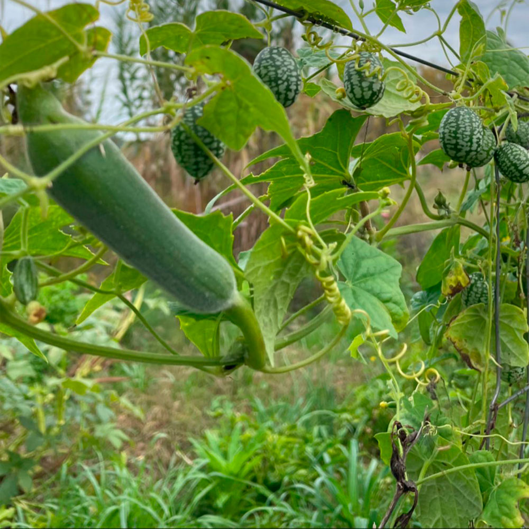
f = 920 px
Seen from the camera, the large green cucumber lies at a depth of 0.349 m.
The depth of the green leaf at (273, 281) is 0.425 m.
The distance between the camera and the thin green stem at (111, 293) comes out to 0.443 m.
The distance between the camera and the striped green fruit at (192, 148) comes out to 0.395 m.
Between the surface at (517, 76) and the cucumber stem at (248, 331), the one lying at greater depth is the surface at (517, 76).
